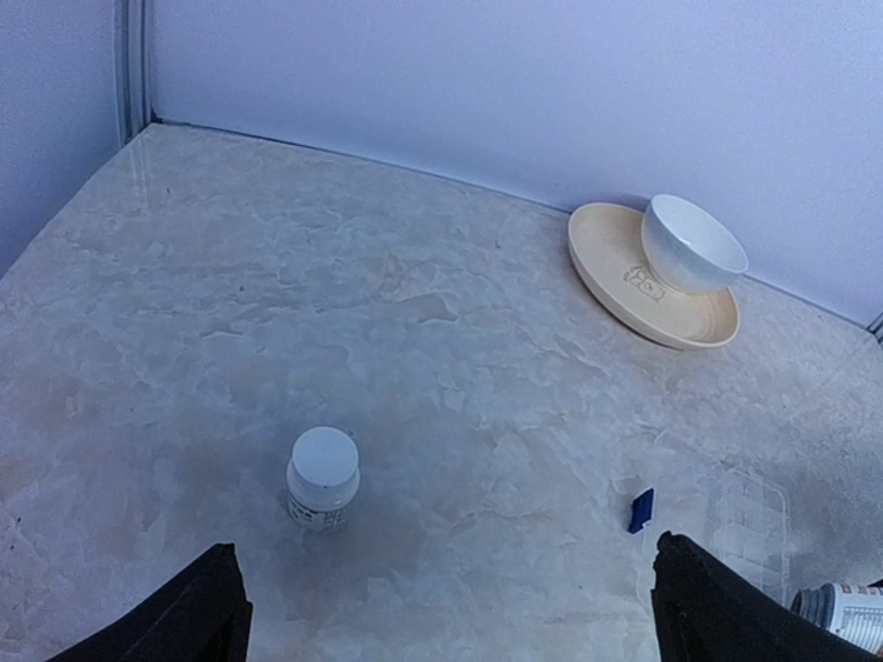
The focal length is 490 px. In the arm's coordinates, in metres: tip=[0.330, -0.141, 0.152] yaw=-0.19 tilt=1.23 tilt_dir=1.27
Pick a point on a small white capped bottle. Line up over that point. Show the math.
Small white capped bottle: pixel (324, 476)
Spot straight below the gripper: (358, 642)
Error right in the picture ≈ -0.026 m
Error up in the picture ≈ 0.060 m
Picture right, in the arm's axes = (cos(yaw), sin(yaw)) = (cos(-0.19), sin(-0.19)) = (0.982, -0.189)
Picture up, in the arm's axes = (-sin(yaw), cos(yaw)) = (0.189, 0.982)
Move = error right × picture right + error up × picture up = -0.026 × (0.982, -0.189) + 0.060 × (0.189, 0.982) = (-0.014, 0.064) m
New position = tip + move = (0.330, -0.141) + (-0.014, 0.064) = (0.316, -0.077) m
Length of the move = √((-0.014)² + 0.064²) = 0.066 m
Already lined up (within 0.02 m)? 0.066 ≥ 0.02, so no
